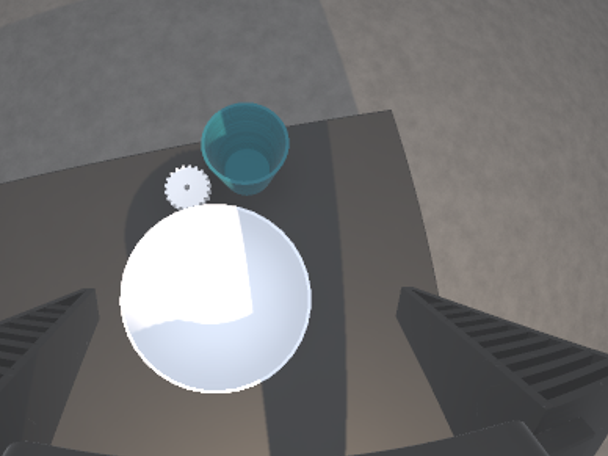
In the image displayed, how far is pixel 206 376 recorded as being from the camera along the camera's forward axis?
36.8cm

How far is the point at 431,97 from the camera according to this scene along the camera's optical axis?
128.4cm

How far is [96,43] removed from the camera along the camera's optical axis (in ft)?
3.878

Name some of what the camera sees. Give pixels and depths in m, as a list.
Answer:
- cup (245, 146): 0.434 m
- gear (182, 185): 0.413 m
- bowl (215, 298): 0.412 m

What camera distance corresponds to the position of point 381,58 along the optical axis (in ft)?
4.221

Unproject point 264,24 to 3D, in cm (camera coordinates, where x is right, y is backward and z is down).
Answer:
(-11.8, -126.0, -69.8)

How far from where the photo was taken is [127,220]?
41.7cm

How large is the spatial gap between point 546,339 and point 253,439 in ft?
1.283

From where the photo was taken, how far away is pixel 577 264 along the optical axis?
49.66 inches

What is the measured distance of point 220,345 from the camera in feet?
1.321

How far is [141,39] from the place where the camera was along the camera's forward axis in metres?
1.202

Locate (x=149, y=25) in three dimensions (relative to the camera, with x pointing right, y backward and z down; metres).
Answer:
(-0.525, -1.214, -0.711)

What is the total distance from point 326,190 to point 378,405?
0.247 meters
